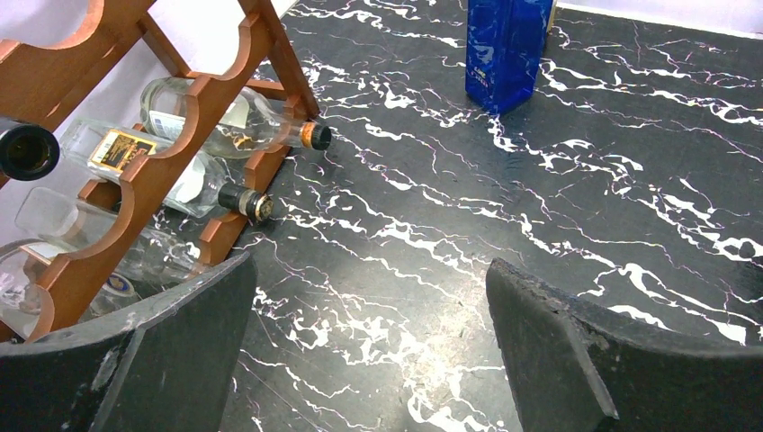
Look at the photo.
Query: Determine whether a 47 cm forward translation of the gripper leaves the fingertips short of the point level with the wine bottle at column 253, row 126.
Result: no
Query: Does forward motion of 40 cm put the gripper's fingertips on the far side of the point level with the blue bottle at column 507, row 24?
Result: yes
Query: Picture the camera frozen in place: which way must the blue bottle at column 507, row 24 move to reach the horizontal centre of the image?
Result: left
